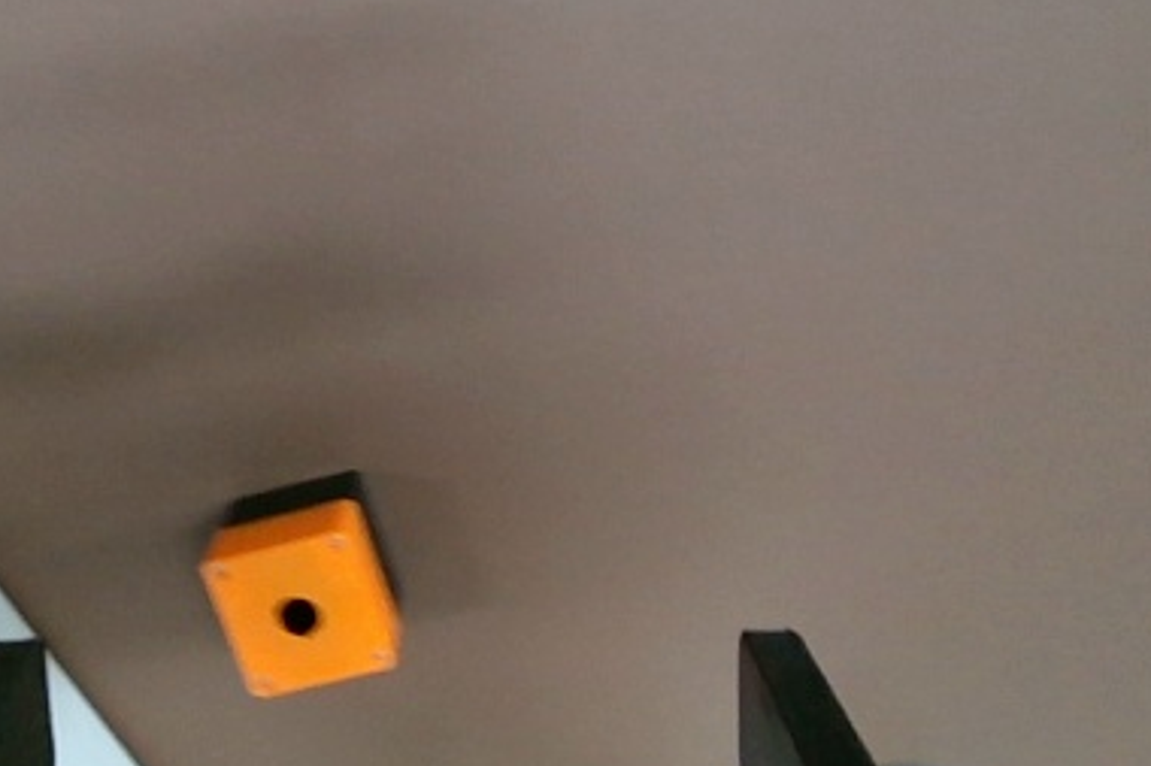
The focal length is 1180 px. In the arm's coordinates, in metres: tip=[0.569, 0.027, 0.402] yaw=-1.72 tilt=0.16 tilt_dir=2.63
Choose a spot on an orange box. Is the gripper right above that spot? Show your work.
Orange box: pixel (295, 564)
Where the gripper would land: (491, 126)
Gap right in the image ≈ -0.091 m
Gap up in the image ≈ -0.199 m
Image right, in the arm's axes = (cos(yaw), sin(yaw)) = (cos(-1.72), sin(-1.72)) = (-0.149, -0.989)
Image up, in the arm's axes = (-sin(yaw), cos(yaw)) = (0.989, -0.149)
Move = gap right × image right + gap up × image up = -0.091 × (-0.149, -0.989) + (-0.199) × (0.989, -0.149) = (-0.183, 0.120) m
Target = tip + move = (0.569, 0.027) + (-0.183, 0.120) = (0.386, 0.147) m
Length of the move = √((-0.183)² + 0.120²) = 0.219 m
Lined up (within 0.02 m)? 0.219 ≥ 0.02, so no
